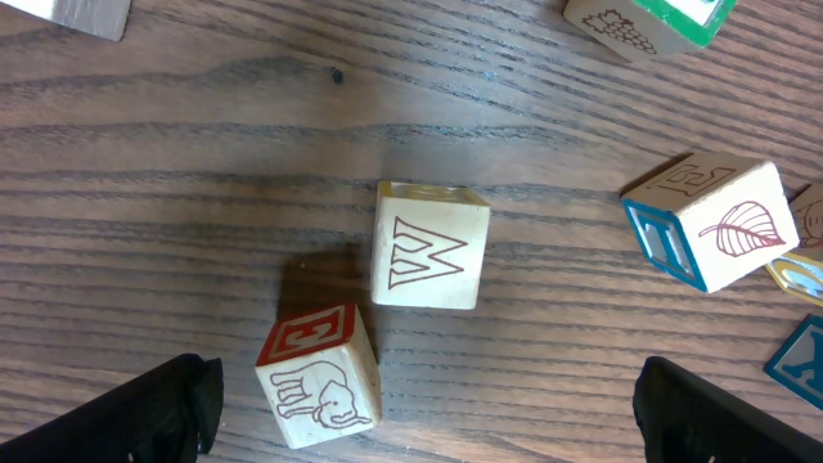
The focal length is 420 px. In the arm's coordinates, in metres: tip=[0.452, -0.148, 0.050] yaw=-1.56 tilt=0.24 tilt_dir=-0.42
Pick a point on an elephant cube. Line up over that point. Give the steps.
Elephant cube: at (319, 376)
Going straight down, the gripper lands at: (395, 291)
Gap right in the picture ≈ -0.023 m
Gap up in the picture ≈ -0.014 m
Picture right, in the arm's axes = (cos(yaw), sin(yaw)) = (cos(-1.56), sin(-1.56)) = (0.011, -1.000)
Picture up, in the arm's axes = (-sin(yaw), cos(yaw)) = (1.000, 0.011)
Move = gap right × picture right + gap up × picture up = -0.023 × (0.011, -1.000) + (-0.014) × (1.000, 0.011) = (-0.014, 0.023) m
Target = tip + move = (0.452, -0.148) + (-0.014, 0.023) = (0.438, -0.125) m
Length of the move = √((-0.014)² + 0.023²) = 0.027 m
Lined up to begin with (within 0.02 m)? 0.027 ≥ 0.02, so no
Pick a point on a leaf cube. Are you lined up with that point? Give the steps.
Leaf cube: at (707, 221)
Going straight down, the gripper lands at: (395, 291)
Gap right in the picture ≈ 0.087 m
Gap up in the picture ≈ 0.031 m
Picture right, in the arm's axes = (cos(yaw), sin(yaw)) = (cos(-1.56), sin(-1.56)) = (0.011, -1.000)
Picture up, in the arm's axes = (-sin(yaw), cos(yaw)) = (1.000, 0.011)
Move = gap right × picture right + gap up × picture up = 0.087 × (0.011, -1.000) + 0.031 × (1.000, 0.011) = (0.032, -0.087) m
Target = tip + move = (0.452, -0.148) + (0.032, -0.087) = (0.484, -0.235) m
Length of the move = √(0.032² + (-0.087)²) = 0.093 m
Lined up (within 0.02 m)? 0.093 ≥ 0.02, so no
